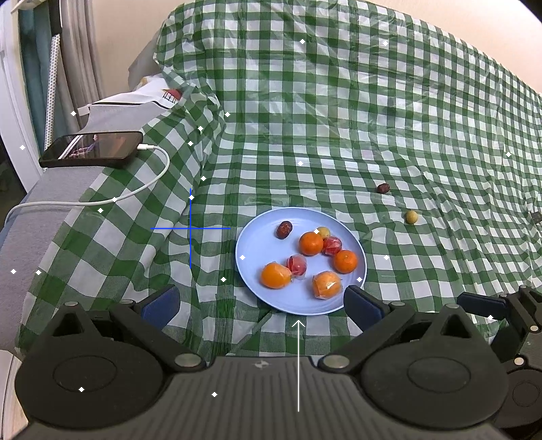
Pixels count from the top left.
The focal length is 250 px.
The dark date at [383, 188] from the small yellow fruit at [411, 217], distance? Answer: I'd say 9.1 cm.
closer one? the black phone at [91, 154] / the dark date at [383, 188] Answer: The black phone is closer to the camera.
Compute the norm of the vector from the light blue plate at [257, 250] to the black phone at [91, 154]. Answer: Just about 27.9 cm.
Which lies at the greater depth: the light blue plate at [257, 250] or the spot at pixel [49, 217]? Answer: It would be the light blue plate at [257, 250].
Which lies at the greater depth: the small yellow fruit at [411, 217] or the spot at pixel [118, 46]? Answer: The spot at pixel [118, 46], by depth.
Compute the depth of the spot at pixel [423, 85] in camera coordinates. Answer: About 54.3 cm from the camera.
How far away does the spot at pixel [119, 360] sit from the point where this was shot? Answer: 5.2 cm, roughly.
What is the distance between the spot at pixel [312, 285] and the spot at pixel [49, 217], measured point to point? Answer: Just about 33.5 cm.
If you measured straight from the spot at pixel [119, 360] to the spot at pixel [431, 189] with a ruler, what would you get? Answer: roughly 67.1 cm
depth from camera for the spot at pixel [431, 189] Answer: Close to 52.3 cm.
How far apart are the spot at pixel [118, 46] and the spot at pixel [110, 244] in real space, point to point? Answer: 86.9 cm or so.
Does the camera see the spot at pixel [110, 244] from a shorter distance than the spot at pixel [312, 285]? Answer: Yes
